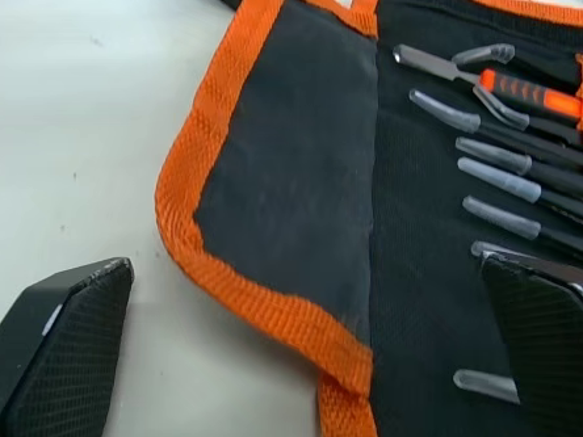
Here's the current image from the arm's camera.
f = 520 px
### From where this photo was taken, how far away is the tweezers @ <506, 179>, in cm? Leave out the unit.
16.0

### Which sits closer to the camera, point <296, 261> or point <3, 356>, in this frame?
point <3, 356>

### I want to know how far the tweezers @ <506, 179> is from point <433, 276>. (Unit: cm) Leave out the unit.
5.3

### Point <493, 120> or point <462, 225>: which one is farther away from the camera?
point <493, 120>

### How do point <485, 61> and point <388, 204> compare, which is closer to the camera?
point <388, 204>

